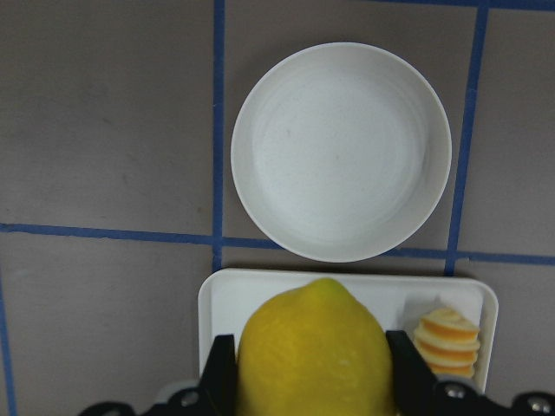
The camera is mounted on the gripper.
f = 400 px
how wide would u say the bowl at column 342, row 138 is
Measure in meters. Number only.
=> 0.197
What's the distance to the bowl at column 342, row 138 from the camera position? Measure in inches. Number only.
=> 15.0
